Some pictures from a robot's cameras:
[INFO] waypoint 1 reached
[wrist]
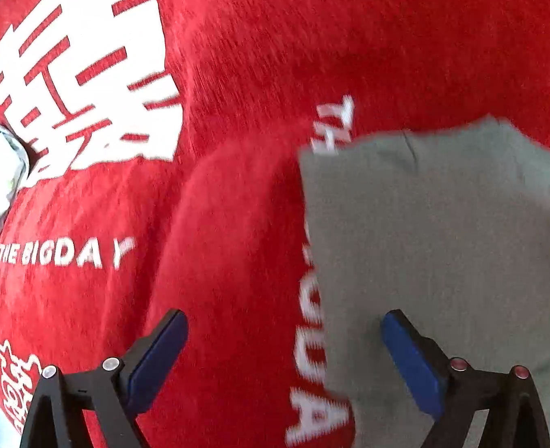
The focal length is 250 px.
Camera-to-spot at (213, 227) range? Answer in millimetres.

Roughly 183 millimeters.

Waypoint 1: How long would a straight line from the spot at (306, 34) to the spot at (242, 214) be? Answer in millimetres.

Roughly 156 millimeters.

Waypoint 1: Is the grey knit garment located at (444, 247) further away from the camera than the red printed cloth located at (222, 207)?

No.

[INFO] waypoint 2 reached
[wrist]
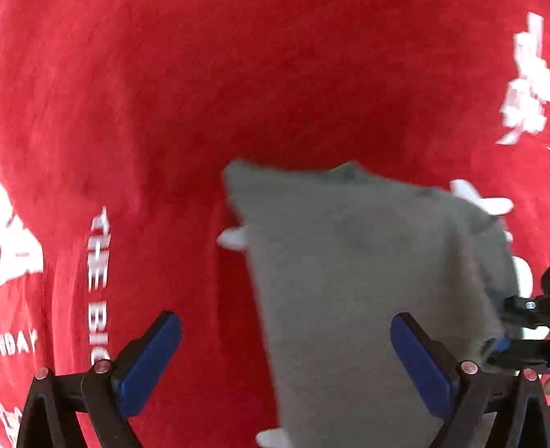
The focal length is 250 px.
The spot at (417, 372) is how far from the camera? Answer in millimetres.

Roughly 75 millimeters.

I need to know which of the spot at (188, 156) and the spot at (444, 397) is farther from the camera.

The spot at (188, 156).

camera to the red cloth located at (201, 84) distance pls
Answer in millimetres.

Roughly 153 millimeters.

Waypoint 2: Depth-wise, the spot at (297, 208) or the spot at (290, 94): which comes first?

The spot at (290, 94).

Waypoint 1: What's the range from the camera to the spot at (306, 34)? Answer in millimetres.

Roughly 159 millimeters.

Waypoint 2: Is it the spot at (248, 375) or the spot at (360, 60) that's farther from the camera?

The spot at (248, 375).

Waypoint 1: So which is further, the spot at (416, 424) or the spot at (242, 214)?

The spot at (242, 214).

